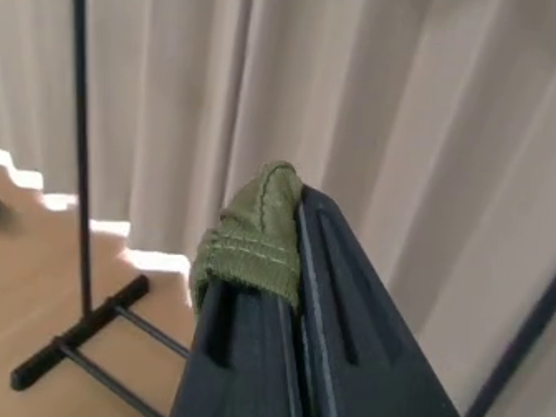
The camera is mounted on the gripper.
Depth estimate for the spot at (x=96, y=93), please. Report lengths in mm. 1091 mm
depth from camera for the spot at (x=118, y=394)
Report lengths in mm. 1032 mm
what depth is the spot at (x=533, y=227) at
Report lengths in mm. 817 mm
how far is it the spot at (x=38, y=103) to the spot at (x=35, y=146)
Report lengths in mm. 152 mm
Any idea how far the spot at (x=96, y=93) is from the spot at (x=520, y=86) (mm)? 782 mm
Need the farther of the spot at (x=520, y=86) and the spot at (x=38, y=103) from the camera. the spot at (x=38, y=103)
